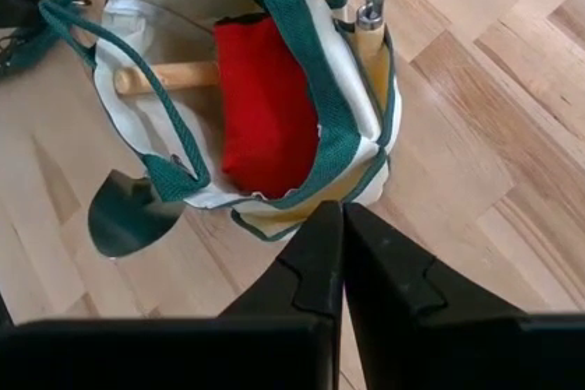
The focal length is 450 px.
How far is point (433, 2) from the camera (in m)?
0.347
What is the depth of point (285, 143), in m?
0.269
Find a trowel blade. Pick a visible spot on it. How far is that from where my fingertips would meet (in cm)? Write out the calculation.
Where the fingertips would meet: pixel (349, 218), depth ≈ 10.9 cm
Trowel blade: pixel (122, 214), depth ≈ 22.5 cm
Ahead = object depth - fingertip depth = 22.5 - 10.9 = 11.6 cm
Right of the fingertips ≈ -10.2 cm
Down from the fingertips ≈ 1.8 cm
Total distance = √(ahead² + right² + down²) = √(11.6² + (-10.2)² + 1.8²) = 15.6 cm
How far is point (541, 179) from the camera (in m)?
0.304
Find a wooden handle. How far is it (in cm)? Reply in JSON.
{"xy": [173, 77], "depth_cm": 28.6}
